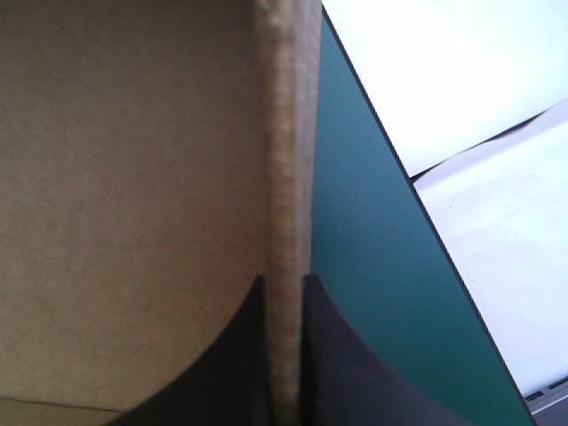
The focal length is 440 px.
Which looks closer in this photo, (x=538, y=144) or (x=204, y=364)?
(x=204, y=364)

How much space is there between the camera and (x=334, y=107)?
10.05 inches

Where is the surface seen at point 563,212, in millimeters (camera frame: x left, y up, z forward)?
(-198, -14, 313)

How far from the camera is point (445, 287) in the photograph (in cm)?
25.8

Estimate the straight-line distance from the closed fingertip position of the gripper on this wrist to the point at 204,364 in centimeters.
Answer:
4.8

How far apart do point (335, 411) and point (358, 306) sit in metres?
0.203

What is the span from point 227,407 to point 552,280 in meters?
0.329

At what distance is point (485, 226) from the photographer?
31.6cm

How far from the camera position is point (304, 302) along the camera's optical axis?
0.332 feet

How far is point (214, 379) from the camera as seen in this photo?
0.235 ft

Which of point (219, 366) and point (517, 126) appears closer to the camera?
point (219, 366)

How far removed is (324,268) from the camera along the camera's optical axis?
0.846 feet

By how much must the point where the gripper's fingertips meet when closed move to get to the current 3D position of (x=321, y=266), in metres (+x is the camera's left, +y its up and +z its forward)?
(-0.021, -0.012, 0.136)

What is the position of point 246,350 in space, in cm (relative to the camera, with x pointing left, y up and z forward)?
(0.7, -2.9, 8.1)

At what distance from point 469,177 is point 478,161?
1.3 cm

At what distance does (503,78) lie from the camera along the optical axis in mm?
286

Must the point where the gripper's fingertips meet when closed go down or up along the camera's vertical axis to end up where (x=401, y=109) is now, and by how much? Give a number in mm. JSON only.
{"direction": "up", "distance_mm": 87}

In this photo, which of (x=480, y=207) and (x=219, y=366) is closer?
(x=219, y=366)

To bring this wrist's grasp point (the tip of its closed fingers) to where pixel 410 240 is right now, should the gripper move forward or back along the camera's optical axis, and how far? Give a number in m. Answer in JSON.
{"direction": "forward", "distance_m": 0.135}

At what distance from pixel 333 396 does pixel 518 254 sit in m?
0.299

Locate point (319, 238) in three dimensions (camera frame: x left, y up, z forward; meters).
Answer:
(-0.021, -0.027, 0.257)

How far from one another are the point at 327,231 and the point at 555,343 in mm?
206

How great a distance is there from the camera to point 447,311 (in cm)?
25.9

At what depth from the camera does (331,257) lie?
0.846 ft

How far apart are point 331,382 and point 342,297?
192 mm
